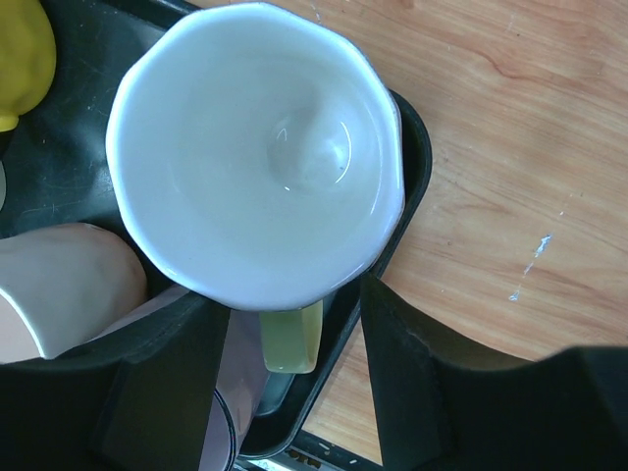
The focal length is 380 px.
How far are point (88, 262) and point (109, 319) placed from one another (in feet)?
0.106

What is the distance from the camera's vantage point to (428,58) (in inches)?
7.44

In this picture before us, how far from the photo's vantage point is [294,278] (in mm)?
114

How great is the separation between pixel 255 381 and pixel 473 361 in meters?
0.147

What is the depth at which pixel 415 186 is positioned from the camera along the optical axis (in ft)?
0.604

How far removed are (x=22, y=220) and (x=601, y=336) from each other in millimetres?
364

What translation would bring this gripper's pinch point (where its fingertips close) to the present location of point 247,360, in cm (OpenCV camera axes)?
(-2.5, 4.3, 3.9)

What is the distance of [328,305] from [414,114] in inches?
4.69

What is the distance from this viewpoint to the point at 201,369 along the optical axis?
0.359 ft

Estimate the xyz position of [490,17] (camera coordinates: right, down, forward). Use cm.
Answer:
(8.5, -10.3, 18.0)

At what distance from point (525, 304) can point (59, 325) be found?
238 mm

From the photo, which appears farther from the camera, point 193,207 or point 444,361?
point 193,207

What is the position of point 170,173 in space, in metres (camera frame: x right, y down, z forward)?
(-0.044, -0.019, 0.120)

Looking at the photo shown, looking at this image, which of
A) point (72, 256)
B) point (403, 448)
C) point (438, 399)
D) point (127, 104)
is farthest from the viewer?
point (72, 256)

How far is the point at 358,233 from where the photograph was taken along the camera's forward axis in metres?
0.105

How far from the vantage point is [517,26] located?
179mm

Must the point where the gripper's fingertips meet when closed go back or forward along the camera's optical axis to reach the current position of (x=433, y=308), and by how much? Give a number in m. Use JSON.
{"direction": "forward", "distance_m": 0.073}

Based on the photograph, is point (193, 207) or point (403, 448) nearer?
point (403, 448)

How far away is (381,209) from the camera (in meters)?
0.100

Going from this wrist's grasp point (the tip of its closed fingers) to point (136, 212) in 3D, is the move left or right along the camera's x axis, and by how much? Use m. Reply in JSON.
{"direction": "left", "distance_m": 0.045}

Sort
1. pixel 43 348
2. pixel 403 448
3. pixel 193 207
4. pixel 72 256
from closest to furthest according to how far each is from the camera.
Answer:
pixel 403 448 < pixel 193 207 < pixel 43 348 < pixel 72 256

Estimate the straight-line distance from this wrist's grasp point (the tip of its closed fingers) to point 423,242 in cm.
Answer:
9.5

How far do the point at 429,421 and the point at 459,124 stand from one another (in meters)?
0.166

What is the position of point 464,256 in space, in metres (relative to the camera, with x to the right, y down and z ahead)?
(0.085, 0.013, 0.211)

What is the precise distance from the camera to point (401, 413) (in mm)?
85

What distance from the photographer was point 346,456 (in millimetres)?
270

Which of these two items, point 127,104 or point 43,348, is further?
point 43,348
